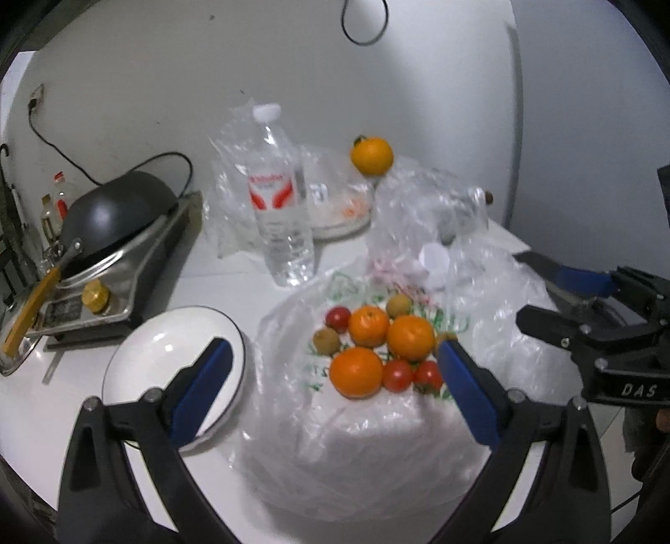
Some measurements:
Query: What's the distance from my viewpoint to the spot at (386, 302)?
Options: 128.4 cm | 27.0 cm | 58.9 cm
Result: 27.0 cm
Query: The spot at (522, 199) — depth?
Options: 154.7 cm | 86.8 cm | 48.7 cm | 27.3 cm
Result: 48.7 cm
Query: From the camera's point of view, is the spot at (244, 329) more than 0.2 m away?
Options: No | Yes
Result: Yes
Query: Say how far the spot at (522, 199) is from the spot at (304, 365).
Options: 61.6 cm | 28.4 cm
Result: 61.6 cm
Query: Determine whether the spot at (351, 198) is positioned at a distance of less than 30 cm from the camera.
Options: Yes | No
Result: No
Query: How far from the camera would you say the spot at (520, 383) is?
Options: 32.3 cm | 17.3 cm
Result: 17.3 cm
